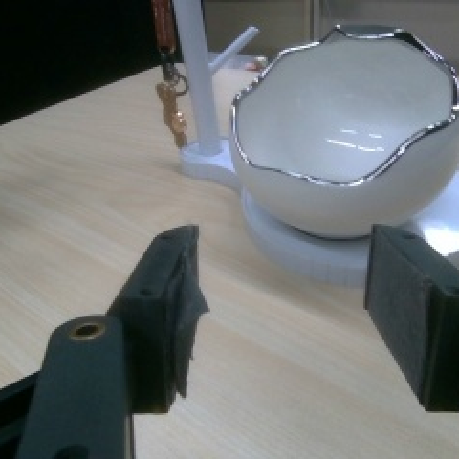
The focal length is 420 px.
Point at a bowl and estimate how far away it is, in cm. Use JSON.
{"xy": [349, 113], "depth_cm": 28.5}
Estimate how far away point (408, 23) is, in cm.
148.8
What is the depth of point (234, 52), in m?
0.33
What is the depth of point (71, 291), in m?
0.26
